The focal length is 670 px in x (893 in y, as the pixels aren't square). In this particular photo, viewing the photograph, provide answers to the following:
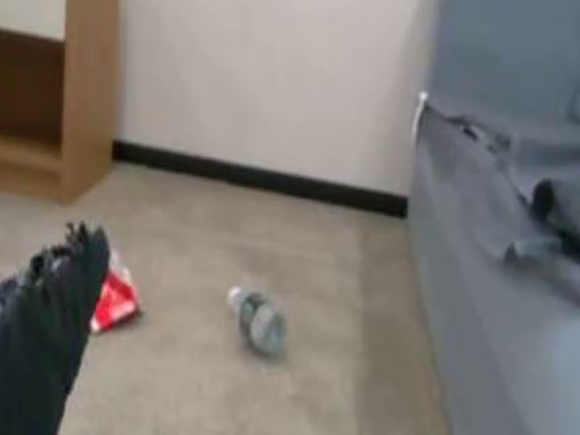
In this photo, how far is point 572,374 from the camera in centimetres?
46.2

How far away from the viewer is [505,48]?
161.5 cm

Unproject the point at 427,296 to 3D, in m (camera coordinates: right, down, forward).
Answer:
(0.260, 0.112, 1.232)

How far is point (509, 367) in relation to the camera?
58.8 cm

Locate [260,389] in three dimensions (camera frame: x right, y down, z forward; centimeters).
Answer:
(-4.3, 19.6, 99.9)

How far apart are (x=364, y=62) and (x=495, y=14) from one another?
14.50 inches

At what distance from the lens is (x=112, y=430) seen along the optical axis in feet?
2.814

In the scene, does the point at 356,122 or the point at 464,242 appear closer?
the point at 464,242

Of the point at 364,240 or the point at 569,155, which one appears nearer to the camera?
the point at 569,155

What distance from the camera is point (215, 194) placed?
178.7 centimetres

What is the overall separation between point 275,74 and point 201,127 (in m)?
0.236

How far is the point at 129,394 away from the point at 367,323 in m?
0.496

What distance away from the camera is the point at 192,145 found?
74.55 inches

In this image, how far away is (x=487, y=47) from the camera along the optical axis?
162.1 cm

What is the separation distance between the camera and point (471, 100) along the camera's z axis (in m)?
1.638

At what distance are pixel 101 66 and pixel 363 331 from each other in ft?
2.889

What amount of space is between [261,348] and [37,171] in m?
0.740

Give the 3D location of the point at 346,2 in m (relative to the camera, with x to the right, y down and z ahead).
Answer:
(0.156, -0.434, 1.798)

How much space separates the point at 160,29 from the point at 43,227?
2.029 ft

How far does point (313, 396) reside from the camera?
1008 millimetres

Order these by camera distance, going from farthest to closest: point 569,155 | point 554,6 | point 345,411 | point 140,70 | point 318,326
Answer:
1. point 140,70
2. point 554,6
3. point 318,326
4. point 345,411
5. point 569,155

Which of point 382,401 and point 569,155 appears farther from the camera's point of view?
point 382,401

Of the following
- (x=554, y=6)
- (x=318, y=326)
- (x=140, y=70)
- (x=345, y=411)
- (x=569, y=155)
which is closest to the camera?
(x=569, y=155)
